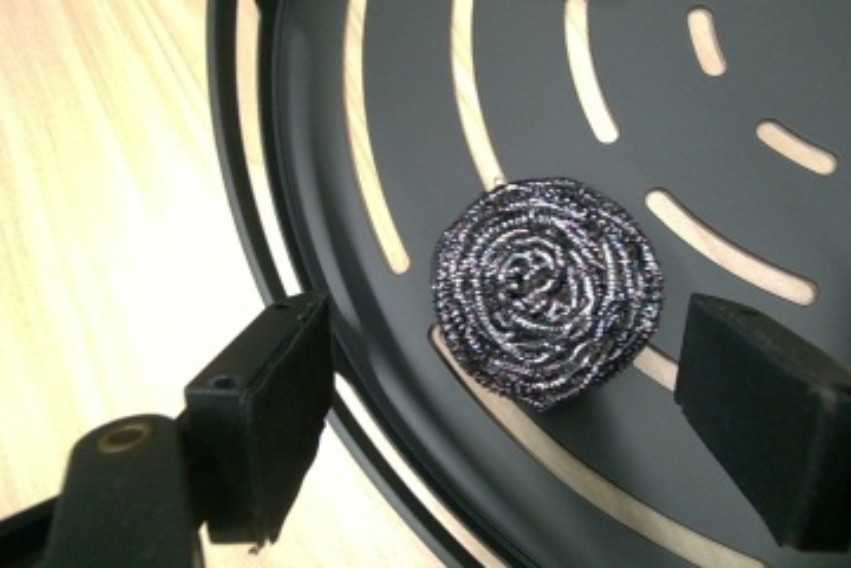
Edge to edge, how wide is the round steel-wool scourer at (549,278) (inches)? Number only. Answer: 2.2
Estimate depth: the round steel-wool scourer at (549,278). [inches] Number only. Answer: 4.9
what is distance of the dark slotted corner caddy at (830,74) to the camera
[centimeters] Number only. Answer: 16.0
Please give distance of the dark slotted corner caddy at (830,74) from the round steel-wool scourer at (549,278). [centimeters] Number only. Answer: 12.1
